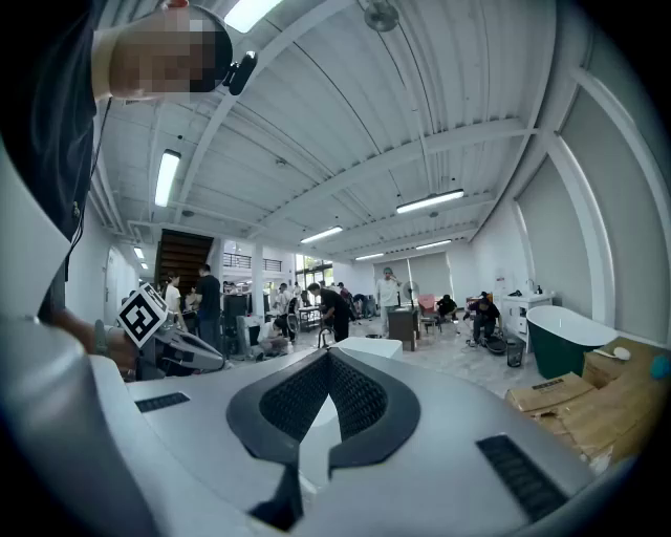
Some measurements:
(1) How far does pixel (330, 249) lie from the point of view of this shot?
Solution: 5.16m
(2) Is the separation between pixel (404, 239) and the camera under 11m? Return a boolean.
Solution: true
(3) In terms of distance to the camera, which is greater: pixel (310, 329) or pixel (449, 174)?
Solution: pixel (310, 329)
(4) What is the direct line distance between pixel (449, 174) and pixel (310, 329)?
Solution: 5.16m
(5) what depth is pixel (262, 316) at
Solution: 3.34m
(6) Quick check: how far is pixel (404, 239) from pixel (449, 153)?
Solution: 3.39m
